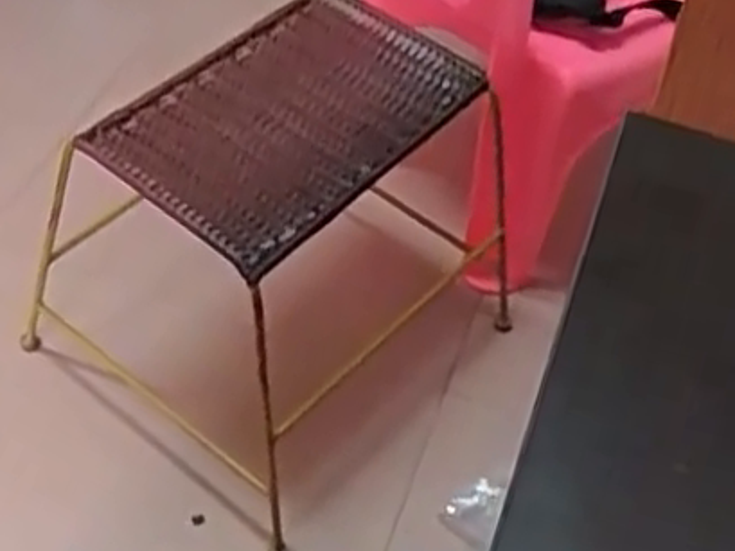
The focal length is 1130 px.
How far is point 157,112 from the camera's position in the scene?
1.027m

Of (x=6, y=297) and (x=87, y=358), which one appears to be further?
(x=6, y=297)

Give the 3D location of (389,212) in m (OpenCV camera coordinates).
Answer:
(0.025, -0.072, 1.295)

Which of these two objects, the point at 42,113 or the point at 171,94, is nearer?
the point at 171,94

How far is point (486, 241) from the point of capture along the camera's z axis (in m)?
1.216

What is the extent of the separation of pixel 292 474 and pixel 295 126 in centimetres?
46.0

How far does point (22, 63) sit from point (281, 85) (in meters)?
0.782

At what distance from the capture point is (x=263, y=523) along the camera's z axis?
43.25 inches

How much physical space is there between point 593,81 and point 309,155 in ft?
1.063

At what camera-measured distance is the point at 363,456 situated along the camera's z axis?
4.278ft

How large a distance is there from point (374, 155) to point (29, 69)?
0.896 m

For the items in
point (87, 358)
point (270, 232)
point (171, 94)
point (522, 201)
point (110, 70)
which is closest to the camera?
point (270, 232)

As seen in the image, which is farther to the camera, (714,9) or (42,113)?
(42,113)

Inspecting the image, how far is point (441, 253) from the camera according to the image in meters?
1.271

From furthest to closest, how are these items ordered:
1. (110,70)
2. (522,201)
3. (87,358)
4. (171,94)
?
(110,70) > (522,201) > (87,358) > (171,94)

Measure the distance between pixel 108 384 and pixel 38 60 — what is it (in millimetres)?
712

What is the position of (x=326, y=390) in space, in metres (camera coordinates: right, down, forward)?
(-0.048, 0.135, 1.322)

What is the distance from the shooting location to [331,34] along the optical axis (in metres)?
1.105

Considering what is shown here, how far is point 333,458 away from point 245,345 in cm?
18.2

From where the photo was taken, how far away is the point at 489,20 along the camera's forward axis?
1.157 metres

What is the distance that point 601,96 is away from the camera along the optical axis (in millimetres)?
1137

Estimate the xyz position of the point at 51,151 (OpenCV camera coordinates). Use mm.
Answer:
(-478, -187, 1702)

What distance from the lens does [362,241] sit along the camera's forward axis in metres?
1.337
